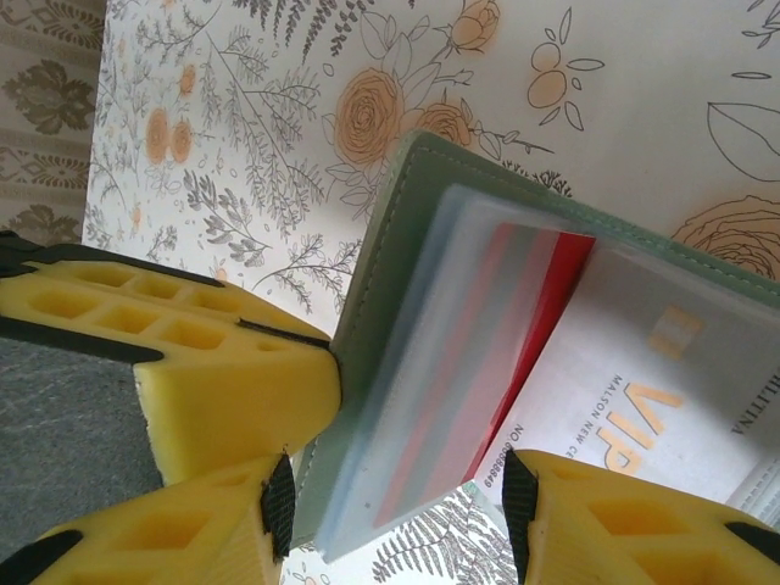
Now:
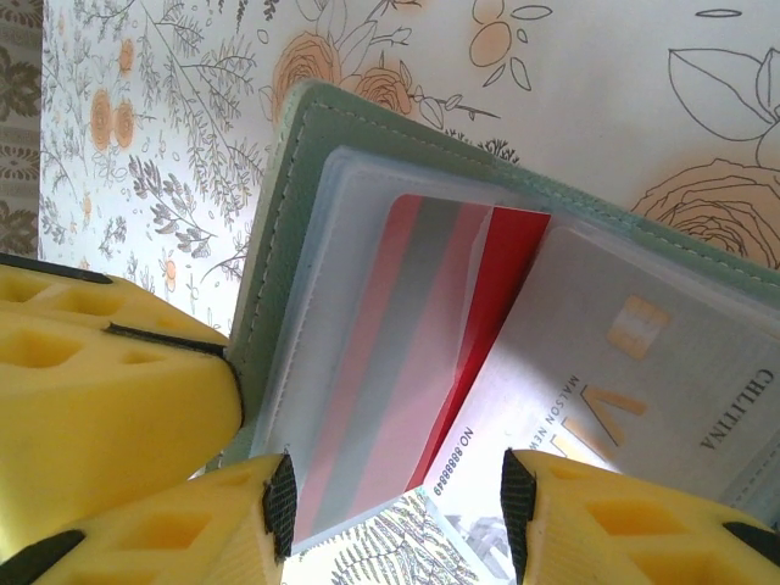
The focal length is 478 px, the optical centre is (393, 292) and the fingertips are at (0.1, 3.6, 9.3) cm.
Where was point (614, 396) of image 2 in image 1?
[654, 392]
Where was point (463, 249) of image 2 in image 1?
[536, 266]
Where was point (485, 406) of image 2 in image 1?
[536, 404]
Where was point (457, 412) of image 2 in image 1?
[509, 410]
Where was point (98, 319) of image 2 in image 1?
[228, 315]
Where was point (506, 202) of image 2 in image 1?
[568, 229]
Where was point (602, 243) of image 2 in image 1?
[642, 262]
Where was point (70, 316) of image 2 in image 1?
[207, 311]
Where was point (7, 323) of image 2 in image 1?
[165, 314]
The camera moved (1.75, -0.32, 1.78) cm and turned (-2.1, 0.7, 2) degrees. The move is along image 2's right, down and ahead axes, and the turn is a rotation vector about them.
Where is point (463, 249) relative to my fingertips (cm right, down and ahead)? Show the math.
Match in image 1: (536, 266)
Lens distortion: small
Without the rotation = (536, 266) rotated by (2.1, -0.7, -2) degrees = (529, 244)
Parallax in x = 529 - 463 = 66 px
Pixels from centre = 529 - 393 = 136 px
Depth = (focal length * move right - pixels from centre * move ahead) / parallax = (478 * 1.75 - 136 * 1.78) / 66 = (836.5 - 242.08) / 66 = 594.42 / 66 = 9.0 cm
Right of the camera = (x - centre x) * depth / focal length = (463 - 393) * 9.0 / 478 = 1.3 cm
Down from the camera = (y - centre y) * depth / focal length = (249 - 292) * 9.0 / 478 = -0.8 cm
Offset = (right, down, depth) - fingertips = (1.3, -0.8, 9.0) - (0.1, 3.6, 9.3) = (1.2, -4.4, -0.3) cm
Would closing now pinch that exact spot? no
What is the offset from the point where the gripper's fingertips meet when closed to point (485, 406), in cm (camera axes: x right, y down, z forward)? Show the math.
Match in image 1: (536, 404)
Lens distortion: small
Without the rotation = (536, 404) rotated by (2.1, -0.7, -2) degrees = (532, 380)
Parallax in x = 532 - 485 = 47 px
Pixels from centre = 532 - 393 = 139 px
Depth = (focal length * move right - pixels from centre * move ahead) / parallax = (478 * 1.75 - 139 * 1.78) / 47 = (836.5 - 247.42) / 47 = 589.08 / 47 = 12.5 cm
Right of the camera = (x - centre x) * depth / focal length = (485 - 393) * 12.5 / 478 = 2.4 cm
Down from the camera = (y - centre y) * depth / focal length = (406 - 292) * 12.5 / 478 = 3.0 cm
Offset = (right, down, depth) - fingertips = (2.4, 3.0, 12.5) - (0.1, 3.6, 9.3) = (2.3, -0.6, 3.2) cm
Would closing now pinch that exact spot? no
